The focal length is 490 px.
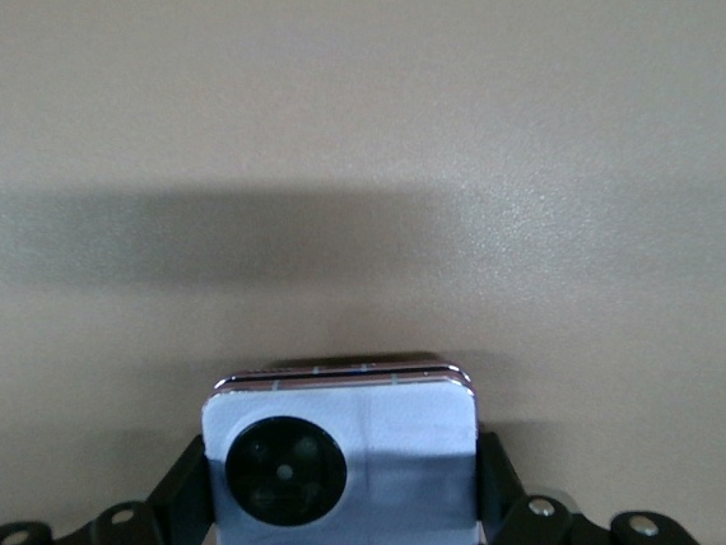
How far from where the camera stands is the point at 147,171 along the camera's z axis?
15.1 centimetres

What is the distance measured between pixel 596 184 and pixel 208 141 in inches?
4.69

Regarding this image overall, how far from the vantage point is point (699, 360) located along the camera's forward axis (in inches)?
5.95

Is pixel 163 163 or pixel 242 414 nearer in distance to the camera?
pixel 242 414

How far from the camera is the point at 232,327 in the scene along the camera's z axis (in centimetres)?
15.4

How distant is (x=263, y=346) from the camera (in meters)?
0.15

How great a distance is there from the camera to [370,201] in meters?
0.15

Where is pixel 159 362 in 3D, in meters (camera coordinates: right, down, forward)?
(-0.063, 0.028, 0.155)

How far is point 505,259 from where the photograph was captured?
0.493 ft

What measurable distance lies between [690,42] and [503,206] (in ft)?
0.25

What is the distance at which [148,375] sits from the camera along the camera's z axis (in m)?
0.15

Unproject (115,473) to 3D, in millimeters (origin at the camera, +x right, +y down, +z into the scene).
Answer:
(-78, 63, 158)

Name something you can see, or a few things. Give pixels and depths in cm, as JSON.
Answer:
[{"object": "phone", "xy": [339, 464], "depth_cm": 12.9}]

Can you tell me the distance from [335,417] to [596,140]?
11.2 cm

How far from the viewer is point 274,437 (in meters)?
0.13

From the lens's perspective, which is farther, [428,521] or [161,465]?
[161,465]

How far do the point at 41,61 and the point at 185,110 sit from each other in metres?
0.04
